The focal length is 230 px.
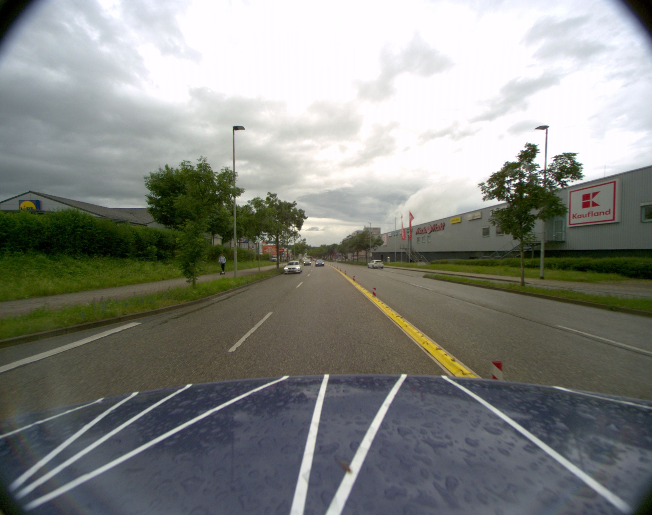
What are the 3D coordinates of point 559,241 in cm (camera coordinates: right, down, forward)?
(2582, -206, 2548)

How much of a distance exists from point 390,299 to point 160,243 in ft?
69.6

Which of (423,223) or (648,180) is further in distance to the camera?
(423,223)

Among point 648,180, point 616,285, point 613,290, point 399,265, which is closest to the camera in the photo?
point 613,290

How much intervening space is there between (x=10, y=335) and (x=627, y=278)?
28.6 meters

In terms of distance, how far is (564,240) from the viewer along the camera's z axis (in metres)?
26.8

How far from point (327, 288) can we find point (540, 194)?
10369 millimetres

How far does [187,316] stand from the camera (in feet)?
24.5

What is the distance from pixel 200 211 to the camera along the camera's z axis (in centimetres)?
929

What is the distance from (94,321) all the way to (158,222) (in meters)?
27.4

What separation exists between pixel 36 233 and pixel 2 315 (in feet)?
28.7

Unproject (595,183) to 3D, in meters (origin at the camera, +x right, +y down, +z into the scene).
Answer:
(26.87, -7.69, 22.91)

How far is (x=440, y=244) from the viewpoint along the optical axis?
163ft

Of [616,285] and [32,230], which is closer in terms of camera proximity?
[32,230]

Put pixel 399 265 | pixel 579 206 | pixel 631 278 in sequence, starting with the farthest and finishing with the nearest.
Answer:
pixel 399 265
pixel 579 206
pixel 631 278

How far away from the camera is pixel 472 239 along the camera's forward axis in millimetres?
40140

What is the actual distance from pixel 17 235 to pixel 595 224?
43.7 m

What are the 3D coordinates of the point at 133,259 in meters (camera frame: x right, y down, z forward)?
(-15.40, -0.03, 18.15)

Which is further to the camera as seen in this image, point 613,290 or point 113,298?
point 613,290

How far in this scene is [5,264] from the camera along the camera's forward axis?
34.8 ft

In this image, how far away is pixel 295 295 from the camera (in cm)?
1060

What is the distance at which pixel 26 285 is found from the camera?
29.4 feet

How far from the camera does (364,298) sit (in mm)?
9103
